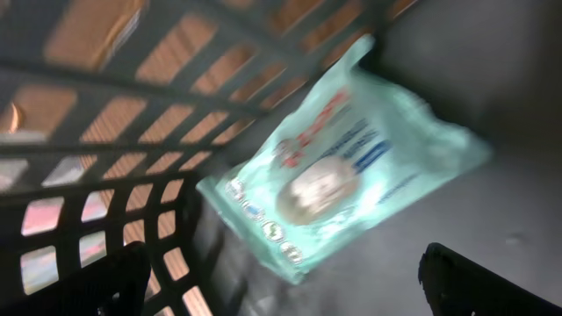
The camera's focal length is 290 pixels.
The horizontal and vertical correction to target the green wipes pack is 3 cm right and 2 cm up.
Along where the gripper points, the separation between its tips and the green wipes pack is 4 cm.
